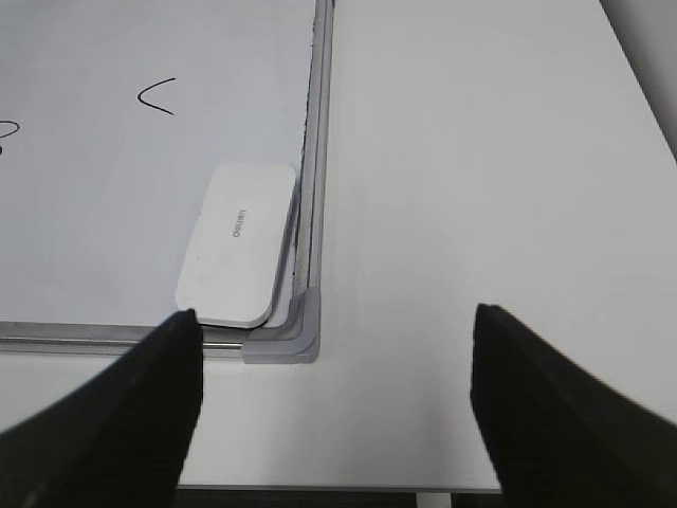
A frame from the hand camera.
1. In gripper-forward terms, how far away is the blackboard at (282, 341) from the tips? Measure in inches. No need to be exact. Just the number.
7
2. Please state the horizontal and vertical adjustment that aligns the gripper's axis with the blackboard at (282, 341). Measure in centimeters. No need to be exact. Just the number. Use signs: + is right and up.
(-3, -13)
